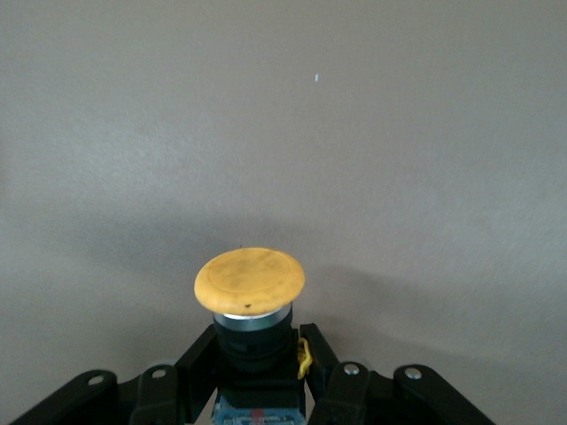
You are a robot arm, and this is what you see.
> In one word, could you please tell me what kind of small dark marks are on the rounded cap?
Specks
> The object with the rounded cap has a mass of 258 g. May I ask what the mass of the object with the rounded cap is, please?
258 g
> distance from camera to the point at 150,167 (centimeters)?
20.7
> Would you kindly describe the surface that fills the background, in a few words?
A plain, smooth grey surface
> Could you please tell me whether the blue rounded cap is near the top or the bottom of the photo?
The rounded cap is actually yellow, and it is in the lower part of the photo.
